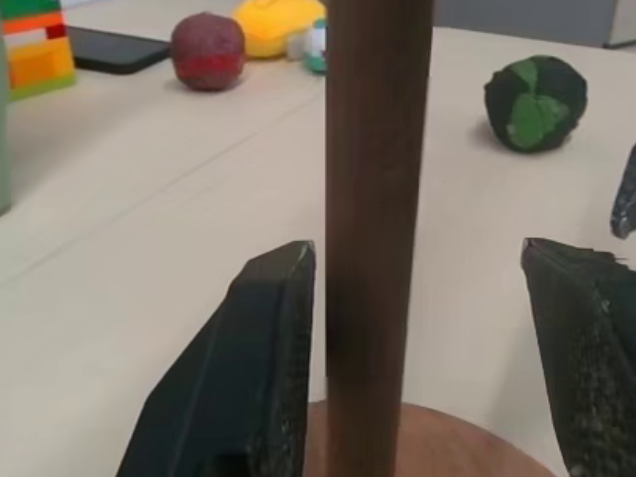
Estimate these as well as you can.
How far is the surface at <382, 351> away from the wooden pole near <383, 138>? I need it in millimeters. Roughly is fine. around 32 mm
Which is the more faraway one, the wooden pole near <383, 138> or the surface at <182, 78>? the surface at <182, 78>
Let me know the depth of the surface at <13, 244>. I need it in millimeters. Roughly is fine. around 317 mm
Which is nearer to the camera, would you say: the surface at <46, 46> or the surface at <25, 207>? the surface at <25, 207>
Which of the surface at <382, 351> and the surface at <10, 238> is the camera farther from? the surface at <10, 238>
